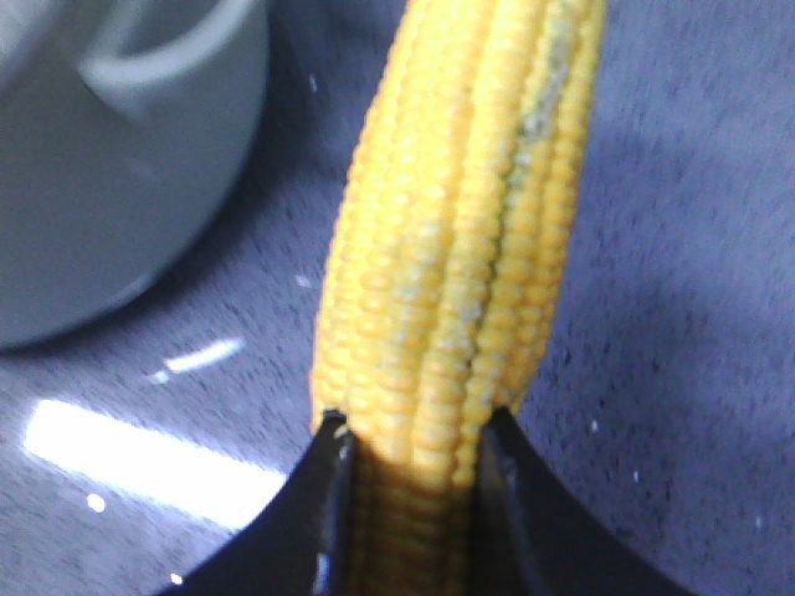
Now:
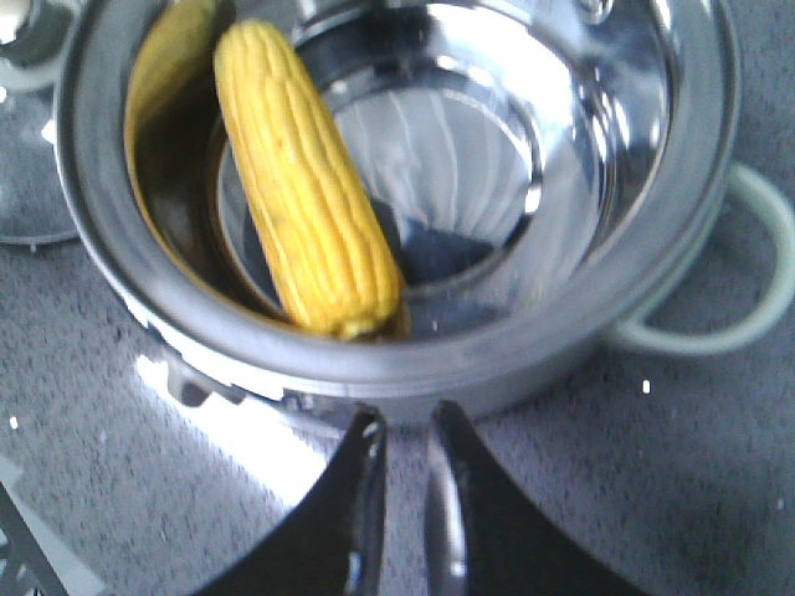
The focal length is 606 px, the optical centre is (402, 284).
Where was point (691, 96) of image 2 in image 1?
out of view
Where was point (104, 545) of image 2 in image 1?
out of view
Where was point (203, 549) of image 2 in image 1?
out of view
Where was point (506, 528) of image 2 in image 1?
on the gripper
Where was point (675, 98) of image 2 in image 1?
out of view
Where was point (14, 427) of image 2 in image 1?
out of view
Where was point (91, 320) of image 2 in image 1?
out of view
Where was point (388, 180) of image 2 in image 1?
out of view
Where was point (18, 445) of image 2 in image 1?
out of view
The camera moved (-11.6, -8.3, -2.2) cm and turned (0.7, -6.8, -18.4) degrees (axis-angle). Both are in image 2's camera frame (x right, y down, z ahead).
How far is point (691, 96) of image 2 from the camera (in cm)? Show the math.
In image 1: out of view, so can't triangulate
Estimated depth ≈ 20.4 cm
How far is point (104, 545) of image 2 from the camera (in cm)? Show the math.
In image 1: out of view, so can't triangulate
Estimated depth ≈ 30.4 cm
